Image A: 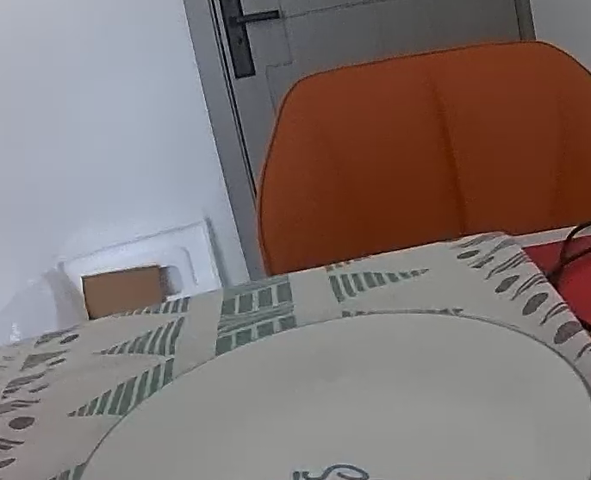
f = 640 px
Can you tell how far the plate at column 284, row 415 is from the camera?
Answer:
299 mm
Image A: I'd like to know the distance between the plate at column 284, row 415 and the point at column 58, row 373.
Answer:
231 mm
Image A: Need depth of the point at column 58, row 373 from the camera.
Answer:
452 mm
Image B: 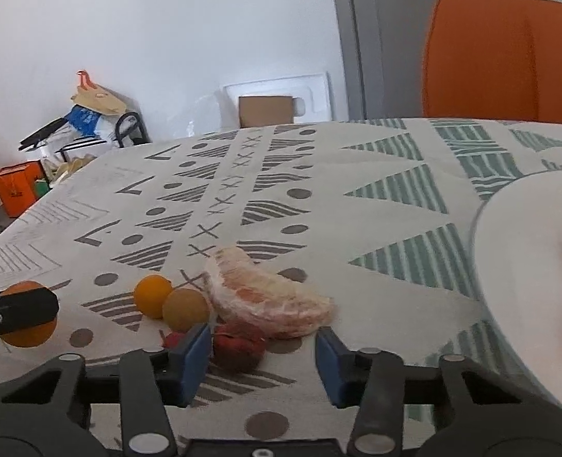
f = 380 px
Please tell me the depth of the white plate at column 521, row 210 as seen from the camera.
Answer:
195 mm
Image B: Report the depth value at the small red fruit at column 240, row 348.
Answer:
169 mm
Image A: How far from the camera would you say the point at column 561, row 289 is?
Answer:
404 mm
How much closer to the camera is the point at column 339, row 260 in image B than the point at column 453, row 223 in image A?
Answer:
538 mm
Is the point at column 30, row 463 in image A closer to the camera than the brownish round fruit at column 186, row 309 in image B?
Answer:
no
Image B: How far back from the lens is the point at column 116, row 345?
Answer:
199 mm
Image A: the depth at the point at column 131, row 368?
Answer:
423 mm
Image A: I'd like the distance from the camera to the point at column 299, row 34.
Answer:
1622 mm
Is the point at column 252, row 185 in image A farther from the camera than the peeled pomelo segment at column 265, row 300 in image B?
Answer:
yes
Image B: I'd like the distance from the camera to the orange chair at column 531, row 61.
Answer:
543 mm
